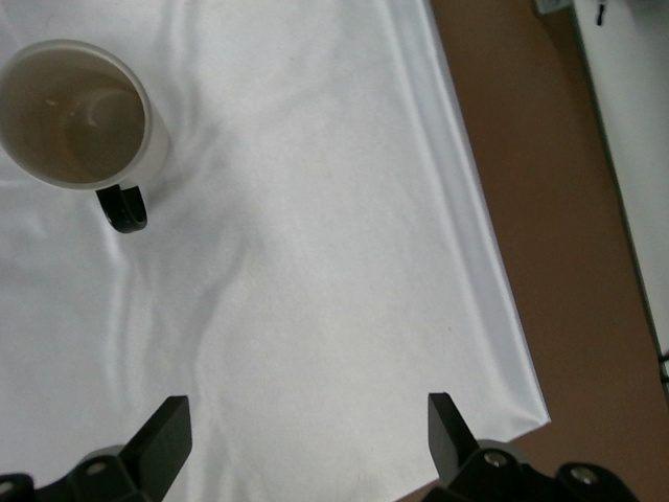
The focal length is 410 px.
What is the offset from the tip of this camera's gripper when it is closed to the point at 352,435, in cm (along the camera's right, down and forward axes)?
(2.7, 12.7, 24.8)

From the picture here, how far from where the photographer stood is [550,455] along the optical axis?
47.2 cm

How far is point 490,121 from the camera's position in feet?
1.37

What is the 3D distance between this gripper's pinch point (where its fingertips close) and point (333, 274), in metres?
0.23

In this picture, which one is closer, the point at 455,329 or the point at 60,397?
the point at 60,397

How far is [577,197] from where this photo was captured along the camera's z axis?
1.472 feet

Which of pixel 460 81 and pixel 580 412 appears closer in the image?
pixel 460 81

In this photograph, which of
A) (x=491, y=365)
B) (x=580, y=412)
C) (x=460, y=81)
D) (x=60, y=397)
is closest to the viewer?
(x=60, y=397)

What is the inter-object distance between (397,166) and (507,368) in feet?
0.83

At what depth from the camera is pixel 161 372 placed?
0.36 m

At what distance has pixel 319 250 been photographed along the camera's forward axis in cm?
38.7

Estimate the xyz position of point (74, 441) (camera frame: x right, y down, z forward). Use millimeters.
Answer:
(-230, 166, 351)

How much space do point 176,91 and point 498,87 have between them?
31.4 cm

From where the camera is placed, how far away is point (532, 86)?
424 millimetres

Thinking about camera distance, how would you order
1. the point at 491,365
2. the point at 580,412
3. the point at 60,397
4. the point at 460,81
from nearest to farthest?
the point at 60,397, the point at 460,81, the point at 491,365, the point at 580,412

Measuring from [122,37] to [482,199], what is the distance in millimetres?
363

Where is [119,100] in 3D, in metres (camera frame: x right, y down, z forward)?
(-0.179, -0.125, 0.331)

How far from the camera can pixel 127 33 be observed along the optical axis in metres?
0.33

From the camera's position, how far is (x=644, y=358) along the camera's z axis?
0.49m

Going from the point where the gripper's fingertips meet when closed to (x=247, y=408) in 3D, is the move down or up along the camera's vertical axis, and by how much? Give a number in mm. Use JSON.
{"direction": "down", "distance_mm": 89}

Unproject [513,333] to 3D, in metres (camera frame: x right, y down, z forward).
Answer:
(0.194, 0.088, 0.443)

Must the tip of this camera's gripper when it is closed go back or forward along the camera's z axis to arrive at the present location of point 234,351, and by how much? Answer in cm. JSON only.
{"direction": "forward", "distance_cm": 21.3}

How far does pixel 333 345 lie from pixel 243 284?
0.351 feet

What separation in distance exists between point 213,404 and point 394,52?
14.74 inches

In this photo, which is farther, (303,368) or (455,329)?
(455,329)

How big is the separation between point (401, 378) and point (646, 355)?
1.051 feet

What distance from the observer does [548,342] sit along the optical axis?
45.7 centimetres
